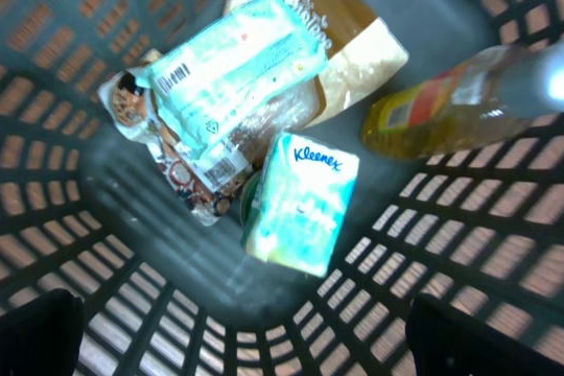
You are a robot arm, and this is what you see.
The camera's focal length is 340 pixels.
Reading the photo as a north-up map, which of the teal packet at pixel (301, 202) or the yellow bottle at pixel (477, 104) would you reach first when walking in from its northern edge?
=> The yellow bottle.
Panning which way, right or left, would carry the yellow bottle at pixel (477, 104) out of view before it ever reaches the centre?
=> Left.
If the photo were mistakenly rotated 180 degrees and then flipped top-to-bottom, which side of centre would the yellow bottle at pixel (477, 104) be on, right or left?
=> Left.
